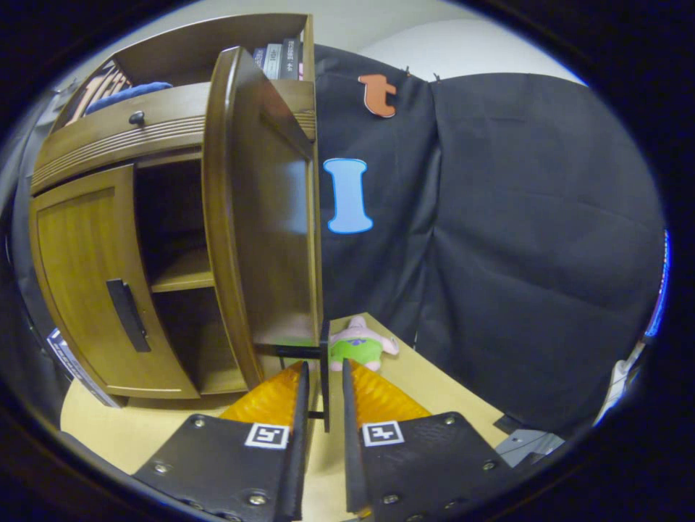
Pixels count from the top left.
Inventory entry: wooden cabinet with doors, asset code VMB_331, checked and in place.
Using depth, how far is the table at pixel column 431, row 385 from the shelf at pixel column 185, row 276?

58.9 cm

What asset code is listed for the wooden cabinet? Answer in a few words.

VMB_331

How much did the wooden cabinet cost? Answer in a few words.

Can't tell from the photo

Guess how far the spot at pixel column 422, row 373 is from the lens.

51.8 cm

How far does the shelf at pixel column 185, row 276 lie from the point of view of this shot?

31.8 cm

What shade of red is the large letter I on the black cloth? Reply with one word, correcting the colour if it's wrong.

Blue

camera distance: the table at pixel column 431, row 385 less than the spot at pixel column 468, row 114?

yes

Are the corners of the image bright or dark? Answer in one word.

Dark

